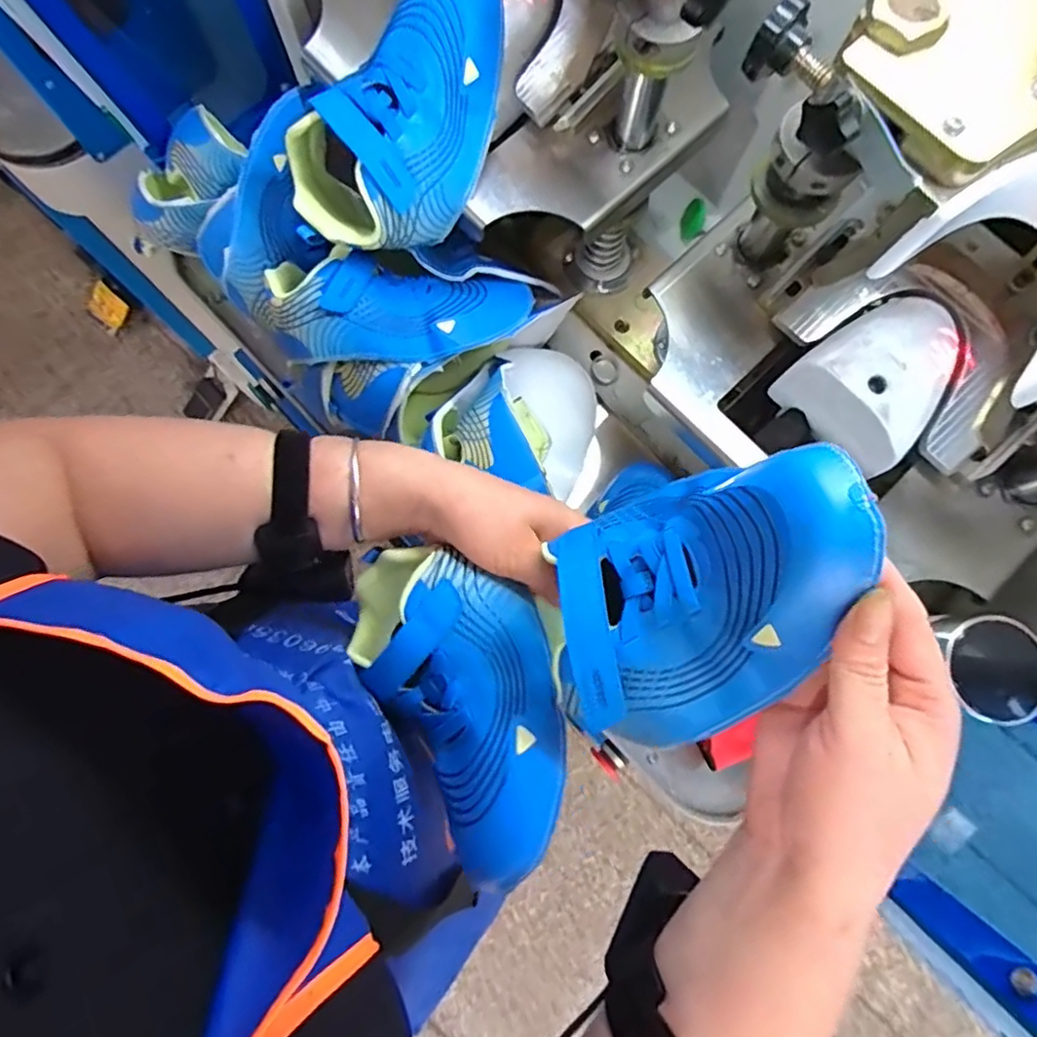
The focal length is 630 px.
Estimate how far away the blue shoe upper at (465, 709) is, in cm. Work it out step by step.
Endpoints: (375, 554), (539, 863)
Actual size: about 21.1 cm
Apparent size = sqrt((539 - 375)^2 + (863 - 554)^2) = 350 px
Distance from the camera = focal length * actual size / apparent size = 630 * 21.1 / 350 = 38.0 cm
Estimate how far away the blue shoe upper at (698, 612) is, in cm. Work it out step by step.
Endpoints: (559, 675), (884, 524)
Actual size: about 17.7 cm
Apparent size = sqrt((884 - 559)^2 + (675 - 524)^2) = 358 px
Distance from the camera = focal length * actual size / apparent size = 630 * 17.7 / 358 = 31.1 cm
